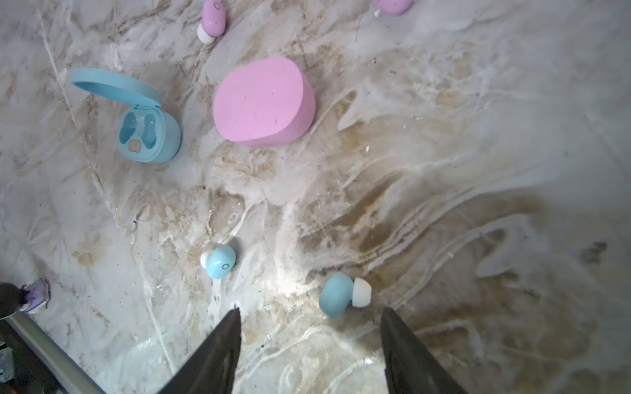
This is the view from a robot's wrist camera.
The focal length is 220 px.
The pink charging case at pixel 264,107: how do the jaws need to move on all three axes to get there? left: 22 millimeters / up: 74 millimeters / forward: 60 millimeters
State the gripper-frame displacement from the fingertips to the blue charging case at pixel 150,133. left: 121 millimeters / up: 50 millimeters / forward: 111 millimeters
Do I correct left or right to get aligned with the glossy pale-blue earbud at pixel 218,261? left
